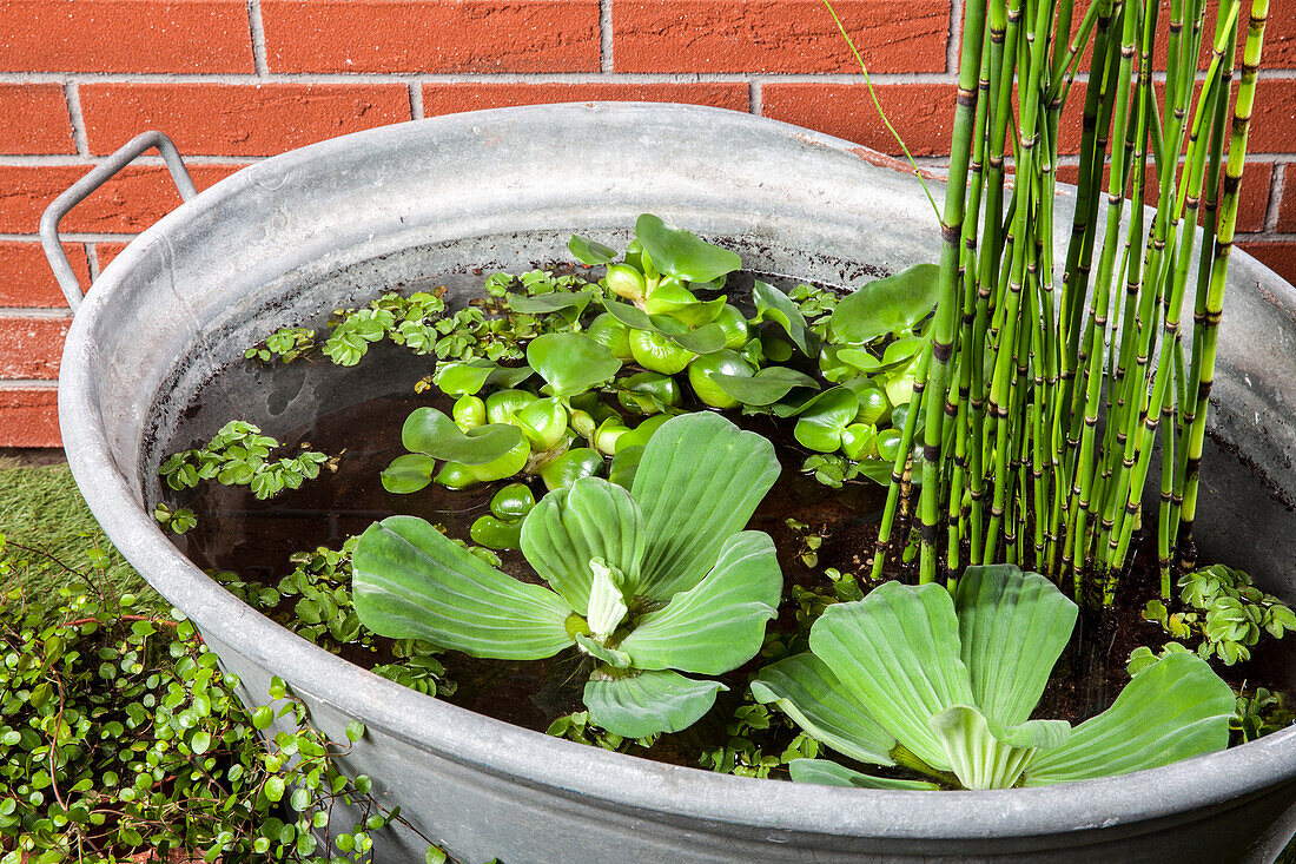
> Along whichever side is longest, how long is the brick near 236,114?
~0.23 metres.
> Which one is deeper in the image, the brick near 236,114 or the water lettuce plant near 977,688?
The brick.
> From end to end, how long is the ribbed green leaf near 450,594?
~0.10 metres.
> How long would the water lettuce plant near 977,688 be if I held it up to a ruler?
~0.21 metres.
